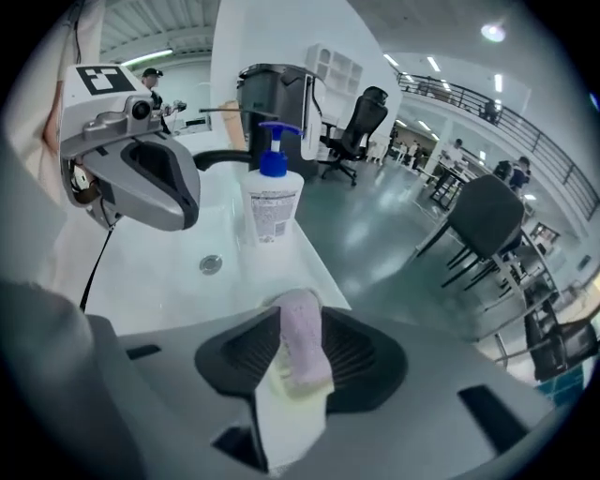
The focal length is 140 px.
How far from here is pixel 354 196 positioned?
1.464 m

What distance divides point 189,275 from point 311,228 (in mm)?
811

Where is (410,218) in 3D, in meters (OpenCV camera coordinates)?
(1.205, -0.199, 1.338)

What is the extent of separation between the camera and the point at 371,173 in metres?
2.189

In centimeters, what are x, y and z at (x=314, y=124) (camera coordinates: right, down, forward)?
(11.4, -96.4, 102.3)

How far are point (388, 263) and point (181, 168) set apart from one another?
1070 mm

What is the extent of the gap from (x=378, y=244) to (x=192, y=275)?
109.1cm

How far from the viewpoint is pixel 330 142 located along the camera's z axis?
1424mm

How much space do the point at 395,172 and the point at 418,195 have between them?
997mm

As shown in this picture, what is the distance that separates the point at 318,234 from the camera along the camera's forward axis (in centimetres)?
96.8

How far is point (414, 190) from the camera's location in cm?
211.9

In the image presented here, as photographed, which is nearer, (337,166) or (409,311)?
(409,311)

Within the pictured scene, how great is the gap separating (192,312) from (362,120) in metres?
1.723

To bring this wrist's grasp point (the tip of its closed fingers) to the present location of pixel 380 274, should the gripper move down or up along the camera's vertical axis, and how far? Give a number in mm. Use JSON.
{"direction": "down", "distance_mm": 179}

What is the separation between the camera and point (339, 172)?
1.960 meters

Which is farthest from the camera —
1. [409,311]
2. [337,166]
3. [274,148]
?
[337,166]

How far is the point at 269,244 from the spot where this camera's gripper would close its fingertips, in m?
0.118

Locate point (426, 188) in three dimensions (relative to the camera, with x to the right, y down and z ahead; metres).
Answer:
(2.773, -1.066, 2.456)

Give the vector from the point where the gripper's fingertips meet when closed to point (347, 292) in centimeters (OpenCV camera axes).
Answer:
(25.0, 24.2, 59.1)

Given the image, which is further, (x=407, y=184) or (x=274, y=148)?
(x=407, y=184)

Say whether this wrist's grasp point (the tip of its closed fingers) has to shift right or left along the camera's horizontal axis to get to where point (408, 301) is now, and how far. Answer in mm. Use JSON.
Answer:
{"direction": "right", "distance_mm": 643}

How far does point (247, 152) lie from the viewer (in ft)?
0.593

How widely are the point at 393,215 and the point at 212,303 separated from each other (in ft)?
5.292

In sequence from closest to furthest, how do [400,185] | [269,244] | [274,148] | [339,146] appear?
[274,148] → [269,244] → [339,146] → [400,185]

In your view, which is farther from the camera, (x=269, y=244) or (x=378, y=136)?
(x=378, y=136)

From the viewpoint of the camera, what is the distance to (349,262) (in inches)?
32.78

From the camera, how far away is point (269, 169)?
14.1 centimetres
